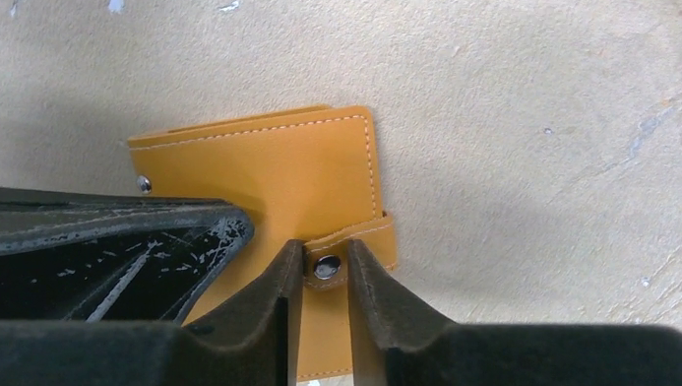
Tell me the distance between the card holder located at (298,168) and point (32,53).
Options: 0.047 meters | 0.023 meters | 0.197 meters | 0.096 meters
0.096 meters
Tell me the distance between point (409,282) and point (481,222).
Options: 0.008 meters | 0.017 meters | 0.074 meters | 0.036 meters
0.036 meters
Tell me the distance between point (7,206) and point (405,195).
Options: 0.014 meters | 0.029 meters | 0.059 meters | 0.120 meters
0.120 meters
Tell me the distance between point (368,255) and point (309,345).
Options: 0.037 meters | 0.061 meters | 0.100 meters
0.061 meters
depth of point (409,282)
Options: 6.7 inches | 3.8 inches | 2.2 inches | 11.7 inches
6.7 inches
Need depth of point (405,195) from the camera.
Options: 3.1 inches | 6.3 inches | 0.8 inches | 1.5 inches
6.3 inches
